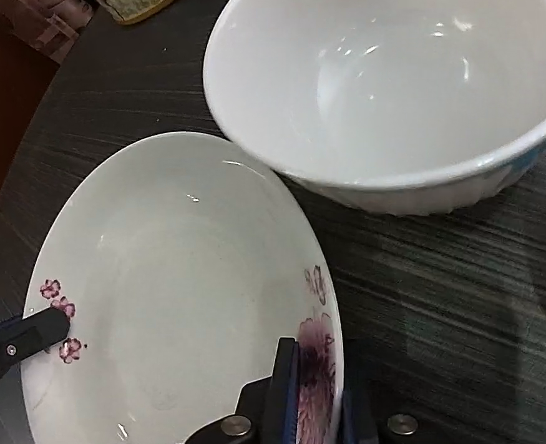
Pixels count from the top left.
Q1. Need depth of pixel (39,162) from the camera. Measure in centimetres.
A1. Approximately 29.9cm

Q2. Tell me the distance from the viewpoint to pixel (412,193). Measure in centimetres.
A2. Approximately 7.5cm

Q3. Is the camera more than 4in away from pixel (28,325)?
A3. Yes

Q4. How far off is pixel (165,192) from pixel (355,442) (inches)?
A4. Approximately 5.2in

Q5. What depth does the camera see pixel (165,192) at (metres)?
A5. Approximately 0.169m

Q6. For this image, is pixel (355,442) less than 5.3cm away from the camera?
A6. No

